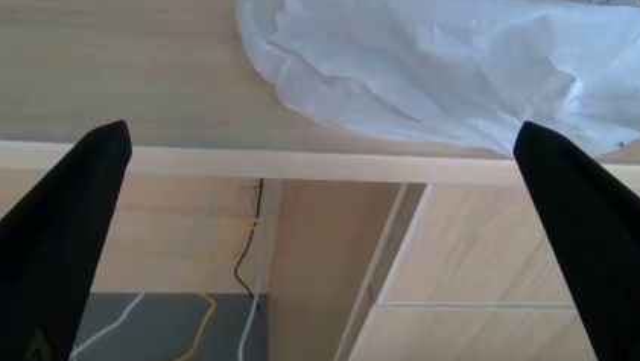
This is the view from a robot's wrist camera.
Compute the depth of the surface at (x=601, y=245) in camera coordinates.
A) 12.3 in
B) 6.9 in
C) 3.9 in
C) 3.9 in
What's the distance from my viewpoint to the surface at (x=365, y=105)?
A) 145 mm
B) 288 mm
B) 288 mm
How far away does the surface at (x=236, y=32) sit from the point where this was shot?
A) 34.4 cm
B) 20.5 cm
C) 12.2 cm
A) 34.4 cm
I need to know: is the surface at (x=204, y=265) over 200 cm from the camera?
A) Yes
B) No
B) No
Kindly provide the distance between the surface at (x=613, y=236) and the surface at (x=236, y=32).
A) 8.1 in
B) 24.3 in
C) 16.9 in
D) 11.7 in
D) 11.7 in
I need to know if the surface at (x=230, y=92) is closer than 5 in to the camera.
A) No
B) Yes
A) No
